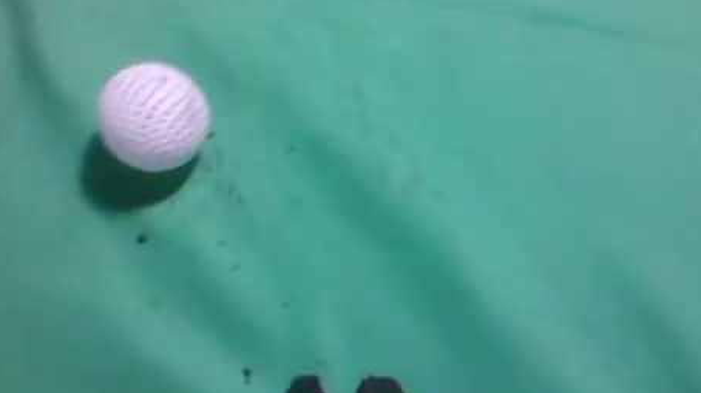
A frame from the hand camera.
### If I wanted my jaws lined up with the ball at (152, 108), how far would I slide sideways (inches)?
2.4 left

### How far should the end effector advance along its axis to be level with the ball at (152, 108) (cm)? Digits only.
16.1

